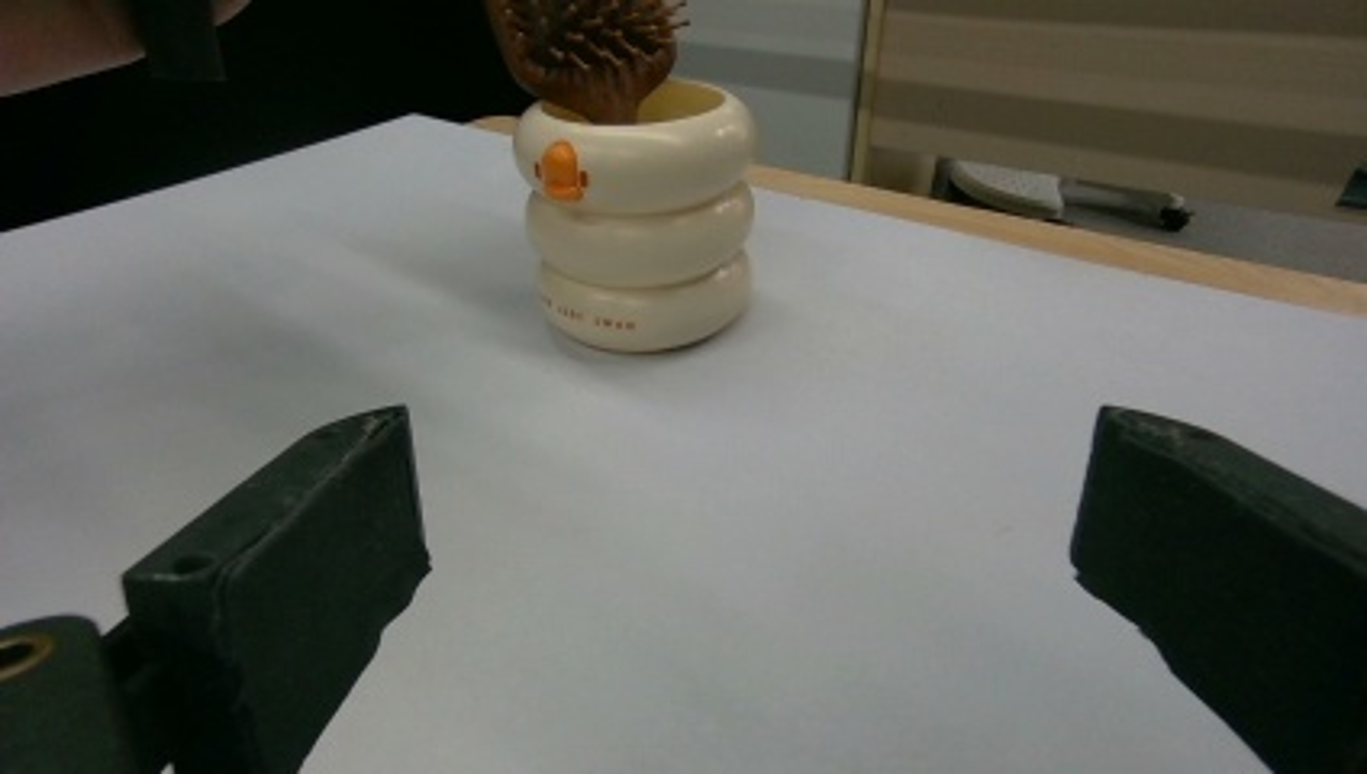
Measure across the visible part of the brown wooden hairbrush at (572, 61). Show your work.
True size: about 7.3 cm
Edge pixels: (504, 61), (675, 61)
Apparent size = 675 - 504 = 171 px
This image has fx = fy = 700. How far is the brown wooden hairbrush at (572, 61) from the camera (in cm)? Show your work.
Distance = focal length * true size / apparent size = 700 * 7.3 / 171 = 29.9 cm
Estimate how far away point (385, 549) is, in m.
0.08
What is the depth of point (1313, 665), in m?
0.06
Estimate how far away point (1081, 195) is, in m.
1.87
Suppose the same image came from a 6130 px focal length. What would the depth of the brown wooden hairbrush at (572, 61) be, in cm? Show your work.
Distance = focal length * true size / apparent size = 6130 * 7.3 / 171 = 261.7 cm
